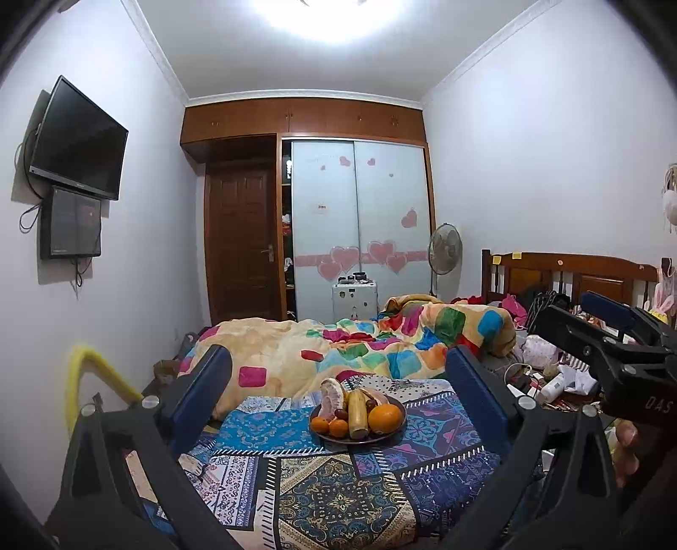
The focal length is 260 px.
quick check: point (136, 285) or point (401, 103) closer to cam?
A. point (136, 285)
B. point (401, 103)
Answer: A
Point (406, 290) is how far from point (397, 432)?
A. 1332 cm
B. 214 cm
C. 724 cm
D. 394 cm
Answer: B
If I drew a straight line from point (401, 103) to point (136, 285), how long would it be?
A. 297 cm
B. 459 cm
Answer: A
Distance of point (339, 294) from camera < 500 cm?
A. No
B. Yes
Answer: B
depth from camera for point (397, 432)
A. 42 cm
B. 62 cm
Answer: A
If you measured from the camera, how much farther would point (406, 290) be than point (474, 202)?
A. 63 cm
B. 261 cm
C. 128 cm
Answer: A
If I'm looking through this camera, how far away is point (156, 314)?
A. 89 cm
B. 289 cm
C. 160 cm
D. 49 cm
Answer: C
Now find how far point (474, 202) is from point (156, 314).
A. 520 cm
B. 265 cm
Answer: B
